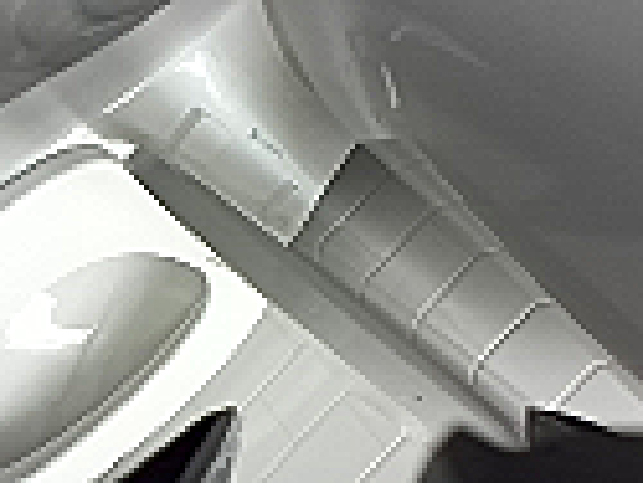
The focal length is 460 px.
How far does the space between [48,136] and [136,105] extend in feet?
0.204

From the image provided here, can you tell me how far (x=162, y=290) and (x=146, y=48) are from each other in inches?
10.47

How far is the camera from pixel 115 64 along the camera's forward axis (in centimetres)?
29.4

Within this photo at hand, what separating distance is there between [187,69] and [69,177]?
0.111 m

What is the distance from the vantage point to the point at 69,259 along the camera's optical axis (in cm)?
32.3

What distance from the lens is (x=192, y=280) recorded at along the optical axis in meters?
0.482

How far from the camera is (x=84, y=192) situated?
306 millimetres

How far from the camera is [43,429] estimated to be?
478mm

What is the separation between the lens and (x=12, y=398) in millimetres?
463

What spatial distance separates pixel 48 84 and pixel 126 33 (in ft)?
0.189

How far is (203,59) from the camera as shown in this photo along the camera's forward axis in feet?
1.074

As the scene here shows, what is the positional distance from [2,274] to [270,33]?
10.16 inches

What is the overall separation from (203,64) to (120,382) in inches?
14.57

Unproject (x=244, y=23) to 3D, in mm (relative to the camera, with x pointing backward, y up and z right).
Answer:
(-333, 158, -56)

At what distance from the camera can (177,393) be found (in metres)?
0.558

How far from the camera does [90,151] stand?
29.8 centimetres

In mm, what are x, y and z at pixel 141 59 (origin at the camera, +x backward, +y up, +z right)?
(-302, 121, -120)

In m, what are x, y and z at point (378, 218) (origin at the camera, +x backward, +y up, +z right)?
(-0.583, 0.029, 0.070)
